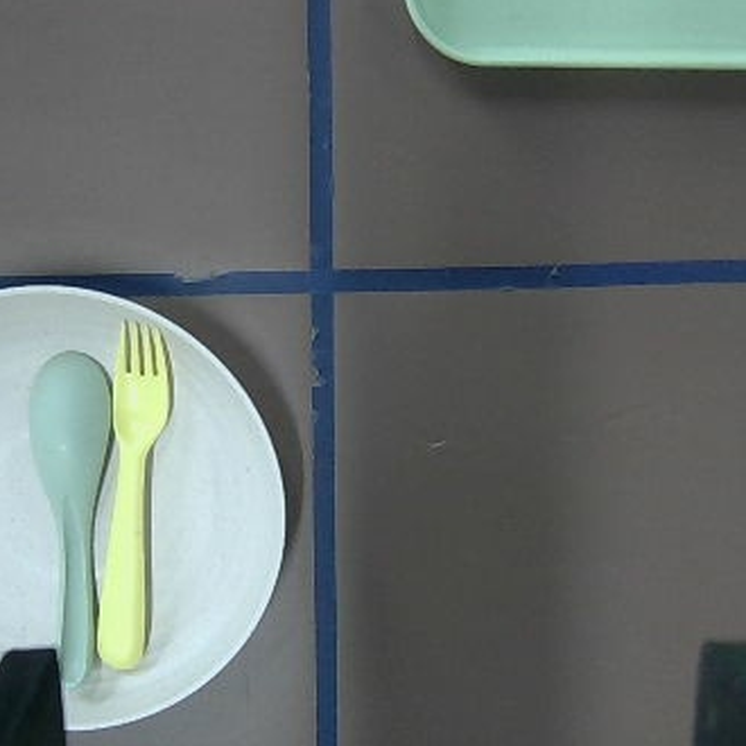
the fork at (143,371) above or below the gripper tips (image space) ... above
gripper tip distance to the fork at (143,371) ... 31.6 cm
